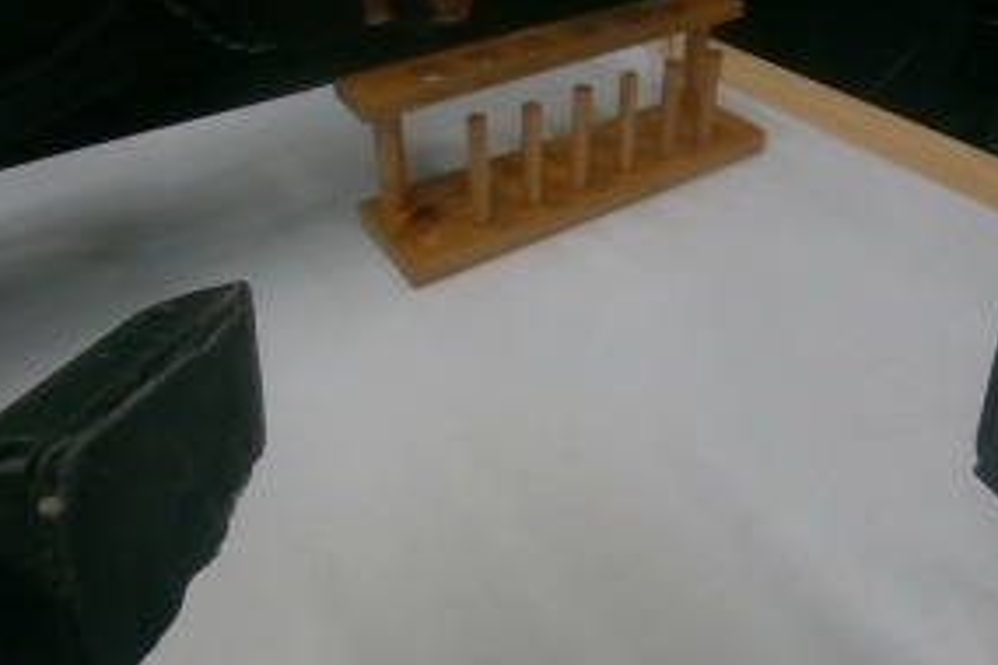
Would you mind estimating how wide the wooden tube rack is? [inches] 4.1 inches
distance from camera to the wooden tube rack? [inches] 15.4 inches
